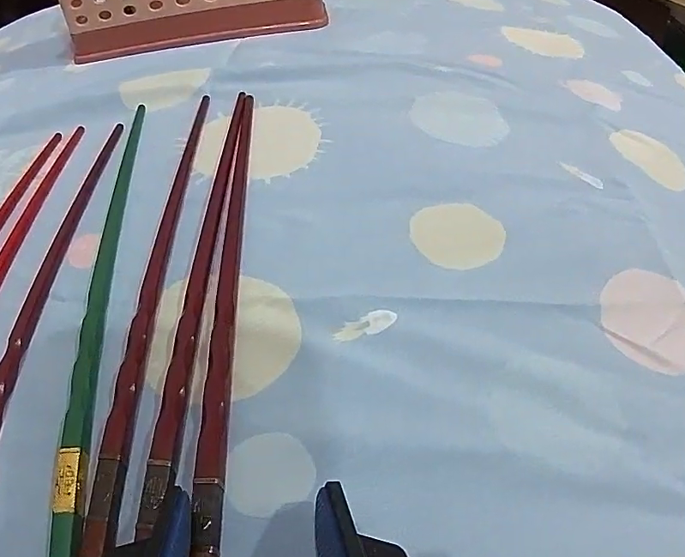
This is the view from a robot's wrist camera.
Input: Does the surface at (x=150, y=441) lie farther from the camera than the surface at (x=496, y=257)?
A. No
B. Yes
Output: A
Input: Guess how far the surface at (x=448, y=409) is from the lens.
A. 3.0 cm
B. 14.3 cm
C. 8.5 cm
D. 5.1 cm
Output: B
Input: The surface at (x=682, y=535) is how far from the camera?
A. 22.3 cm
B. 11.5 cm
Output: B
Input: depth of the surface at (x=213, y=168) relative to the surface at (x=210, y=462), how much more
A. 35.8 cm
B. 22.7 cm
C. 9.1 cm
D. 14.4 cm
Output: C
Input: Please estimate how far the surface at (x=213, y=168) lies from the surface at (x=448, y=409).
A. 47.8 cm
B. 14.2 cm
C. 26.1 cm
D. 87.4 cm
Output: B
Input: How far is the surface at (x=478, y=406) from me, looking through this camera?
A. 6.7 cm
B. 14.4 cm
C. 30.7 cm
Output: B
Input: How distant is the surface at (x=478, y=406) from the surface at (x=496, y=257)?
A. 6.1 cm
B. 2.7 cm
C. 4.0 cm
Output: A
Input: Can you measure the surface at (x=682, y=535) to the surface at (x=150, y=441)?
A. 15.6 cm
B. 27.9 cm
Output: A
